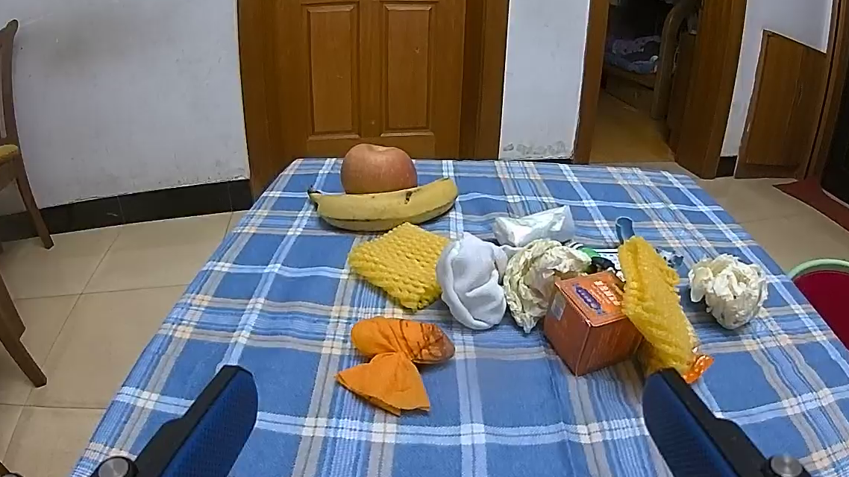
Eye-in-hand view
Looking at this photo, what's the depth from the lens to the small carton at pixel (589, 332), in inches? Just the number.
10
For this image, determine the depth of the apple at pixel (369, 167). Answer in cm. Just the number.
43
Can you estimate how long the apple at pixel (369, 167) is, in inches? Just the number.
3
